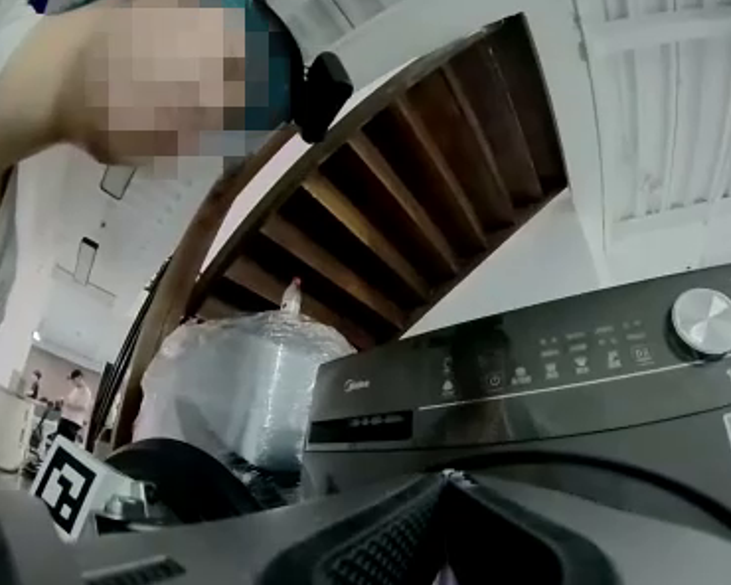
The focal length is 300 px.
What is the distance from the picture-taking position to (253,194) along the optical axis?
1.62 meters

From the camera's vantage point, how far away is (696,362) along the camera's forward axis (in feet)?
0.46

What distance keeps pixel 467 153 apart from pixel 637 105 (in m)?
1.20

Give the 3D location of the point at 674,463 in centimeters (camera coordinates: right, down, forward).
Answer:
(21.7, 12.2, 11.9)

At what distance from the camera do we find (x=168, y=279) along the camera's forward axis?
58.18 inches

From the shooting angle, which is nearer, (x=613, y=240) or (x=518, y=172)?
(x=518, y=172)

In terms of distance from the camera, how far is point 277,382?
0.72 metres

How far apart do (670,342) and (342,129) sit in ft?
4.55

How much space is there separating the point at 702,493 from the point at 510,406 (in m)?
0.17

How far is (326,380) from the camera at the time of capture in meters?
0.43

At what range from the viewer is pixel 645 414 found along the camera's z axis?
0.15 metres

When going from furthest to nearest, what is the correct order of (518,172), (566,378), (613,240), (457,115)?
(613,240)
(518,172)
(457,115)
(566,378)

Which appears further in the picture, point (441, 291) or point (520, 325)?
point (441, 291)

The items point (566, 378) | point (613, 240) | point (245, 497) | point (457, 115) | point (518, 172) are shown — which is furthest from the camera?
point (613, 240)

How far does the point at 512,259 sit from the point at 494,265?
0.13m

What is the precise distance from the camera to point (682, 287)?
175 millimetres

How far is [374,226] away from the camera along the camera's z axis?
5.601ft

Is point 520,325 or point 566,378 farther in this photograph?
point 520,325

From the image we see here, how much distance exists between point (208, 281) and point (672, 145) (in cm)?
303.1

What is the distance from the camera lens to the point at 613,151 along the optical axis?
1.43 meters

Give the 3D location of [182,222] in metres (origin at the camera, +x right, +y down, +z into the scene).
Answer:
(-1.795, -0.694, 2.856)

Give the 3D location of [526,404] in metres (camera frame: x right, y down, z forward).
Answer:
(0.137, 0.097, 0.221)

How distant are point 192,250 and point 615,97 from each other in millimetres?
2563
